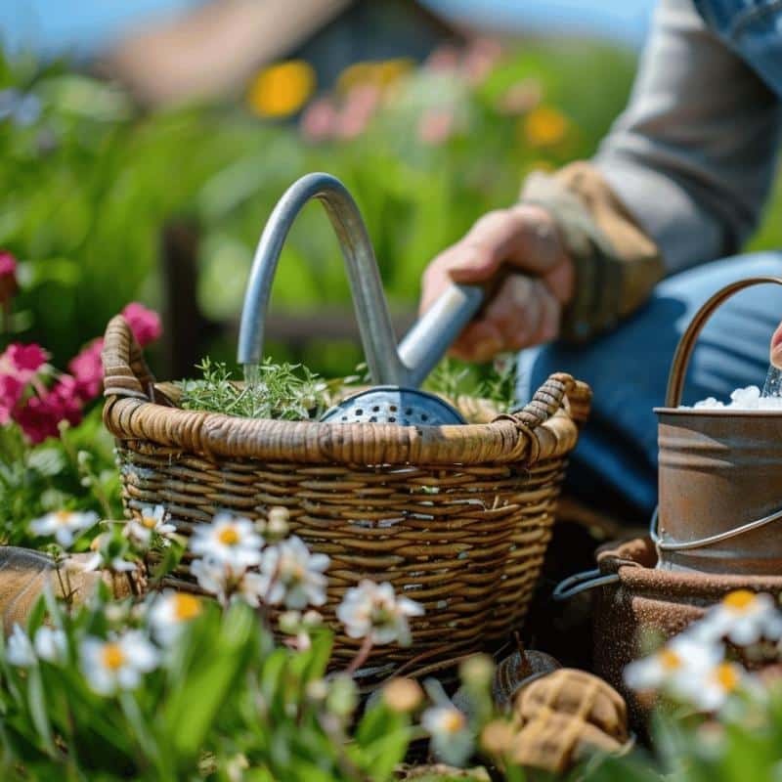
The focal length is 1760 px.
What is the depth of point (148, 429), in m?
1.09
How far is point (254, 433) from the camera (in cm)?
106.6
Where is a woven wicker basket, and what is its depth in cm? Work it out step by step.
Location: (366, 496)
Opposite edges: (106, 425), (545, 542)
Span in the image = sqrt((545 - 106)^2 + (542 - 425)^2) = 454 px
Physical span: about 28.9 cm
Depth = focal length * physical span / span in the image = 1760 * 28.9 / 454 = 112.0 cm
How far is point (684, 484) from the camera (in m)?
1.13
